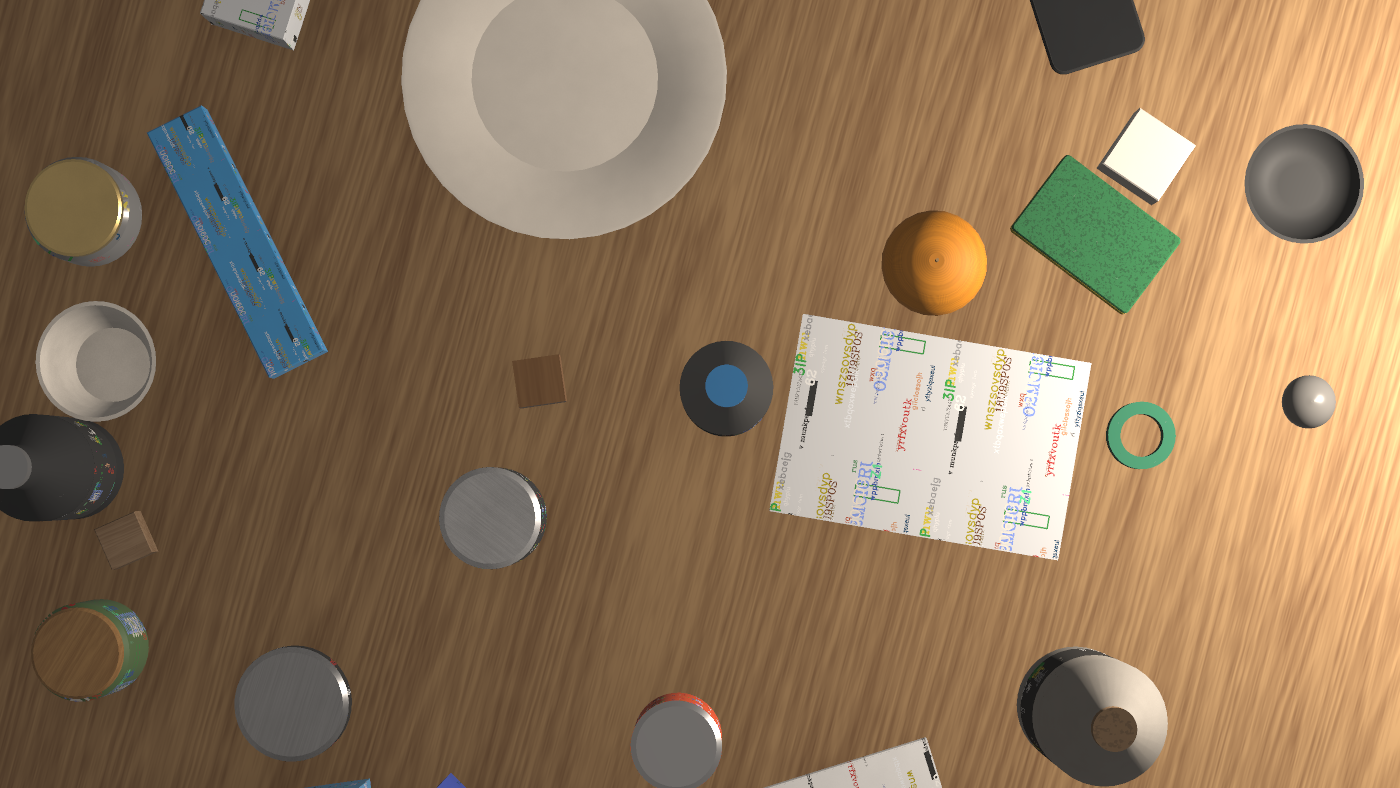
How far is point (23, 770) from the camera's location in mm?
3137

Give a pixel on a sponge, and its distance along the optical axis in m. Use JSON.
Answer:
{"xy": [1095, 234], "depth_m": 3.117}

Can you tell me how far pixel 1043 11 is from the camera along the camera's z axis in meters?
3.139

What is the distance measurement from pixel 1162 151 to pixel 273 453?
70.0cm

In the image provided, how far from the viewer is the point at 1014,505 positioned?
3117 mm

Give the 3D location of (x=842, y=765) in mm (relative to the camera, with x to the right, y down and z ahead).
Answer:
(106, 277, 3120)

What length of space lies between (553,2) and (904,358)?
375mm

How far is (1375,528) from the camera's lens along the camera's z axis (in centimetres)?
313.8

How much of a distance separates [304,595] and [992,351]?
546mm

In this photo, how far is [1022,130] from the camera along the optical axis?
10.318 ft

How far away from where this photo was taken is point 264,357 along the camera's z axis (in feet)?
10.189

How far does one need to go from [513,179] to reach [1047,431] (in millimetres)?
441

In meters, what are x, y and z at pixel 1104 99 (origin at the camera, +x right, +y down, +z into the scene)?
(0.304, -0.221, 3.145)

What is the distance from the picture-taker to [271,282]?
10.193 feet

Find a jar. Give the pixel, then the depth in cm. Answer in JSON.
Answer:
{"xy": [89, 649], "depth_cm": 301.0}

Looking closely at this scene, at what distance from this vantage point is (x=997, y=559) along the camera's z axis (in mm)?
3138
